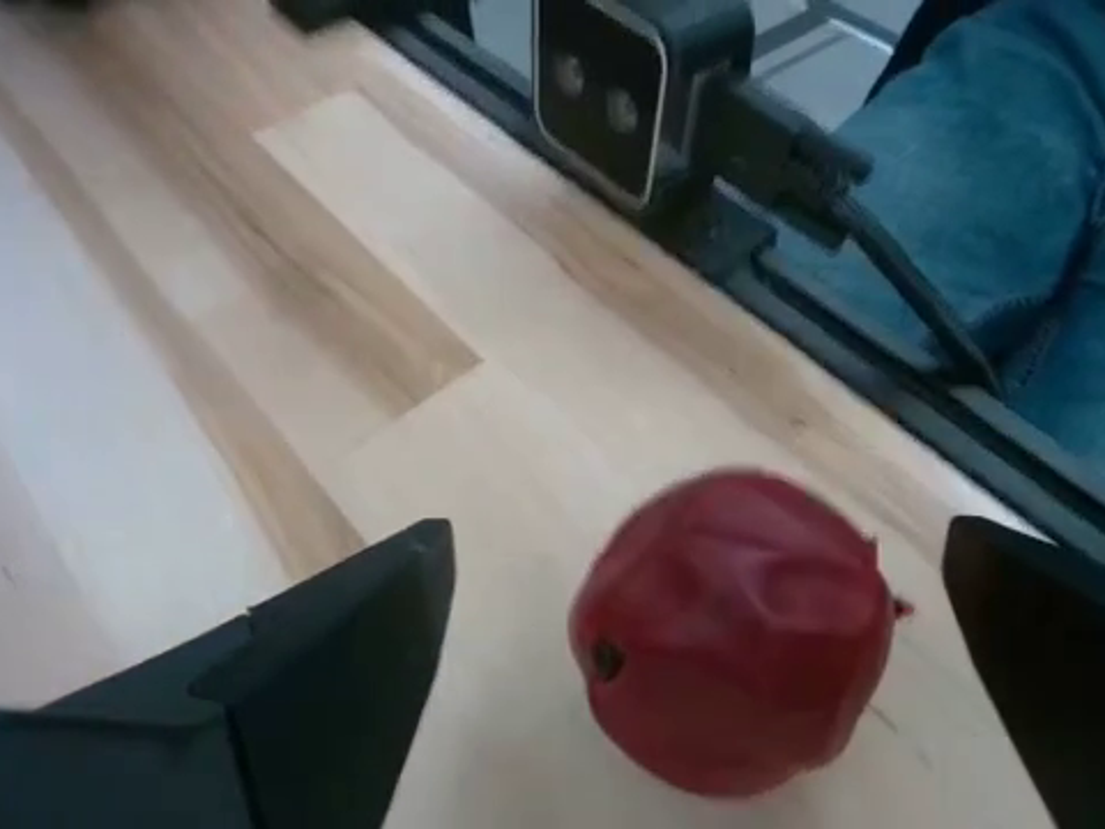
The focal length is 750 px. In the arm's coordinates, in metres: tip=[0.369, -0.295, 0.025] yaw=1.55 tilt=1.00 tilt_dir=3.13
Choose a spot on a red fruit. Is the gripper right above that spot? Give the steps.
Red fruit: at (735, 632)
Going straight down, the gripper lands at: (713, 551)
Error right in the picture: about 0.001 m
Error up in the picture: about -0.014 m
Picture right, in the arm's axes = (cos(yaw), sin(yaw)) = (cos(1.55), sin(1.55)) = (0.021, 1.000)
Picture up, in the arm's axes = (-sin(yaw), cos(yaw)) = (-1.000, 0.021)
Move = error right * picture right + error up * picture up = 0.001 * (0.021, 1.000) + (-0.014) * (-1.000, 0.021) = (0.014, 0.001) m
Goal = tip + move = (0.369, -0.295) + (0.014, 0.001) = (0.383, -0.294) m
Length of the move = sqrt(0.014^2 + 0.001^2) = 0.014 m
Lined up (within 0.02 m)? 0.014 < 0.02, so yes
